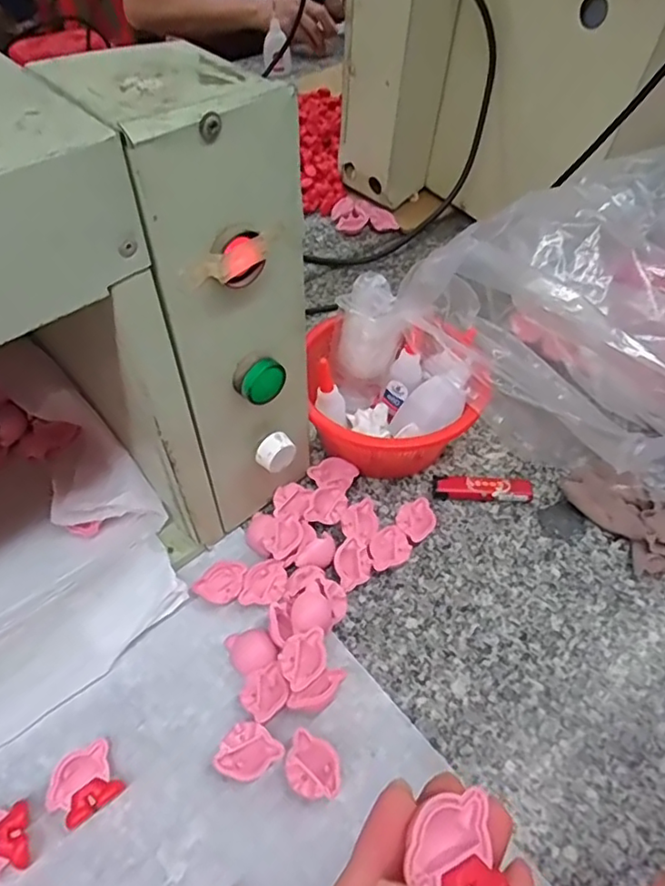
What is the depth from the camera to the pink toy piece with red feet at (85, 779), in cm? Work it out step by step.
Edge pixels: (46, 808), (109, 760)
Real span parallel to the image plane ≈ 4.4 cm
Span in the image = √((109 − 46)² + (808 − 760)²) = 79 px
Focal length ≈ 590 px
Distance from the camera = focal length × real span / span in the image = 590 × 4.4 / 79 = 32.9 cm
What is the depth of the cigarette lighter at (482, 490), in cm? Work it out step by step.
Edge pixels: (432, 487), (533, 491)
Real span parallel to the image plane ≈ 7.9 cm
Span in the image = √((533 − 432)² + (491 − 487)²) = 101 px
Distance from the camera = focal length × real span / span in the image = 590 × 7.9 / 101 = 46.1 cm
